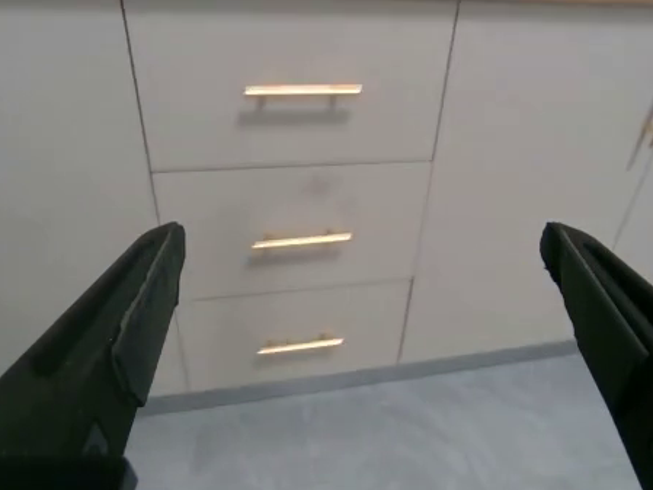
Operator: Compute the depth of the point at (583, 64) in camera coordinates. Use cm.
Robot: 68.6 cm
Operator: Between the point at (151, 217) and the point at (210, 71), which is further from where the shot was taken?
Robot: the point at (151, 217)
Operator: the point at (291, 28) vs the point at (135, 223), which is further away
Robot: the point at (135, 223)
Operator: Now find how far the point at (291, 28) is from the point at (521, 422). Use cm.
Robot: 85.5 cm
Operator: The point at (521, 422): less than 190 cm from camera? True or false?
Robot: true
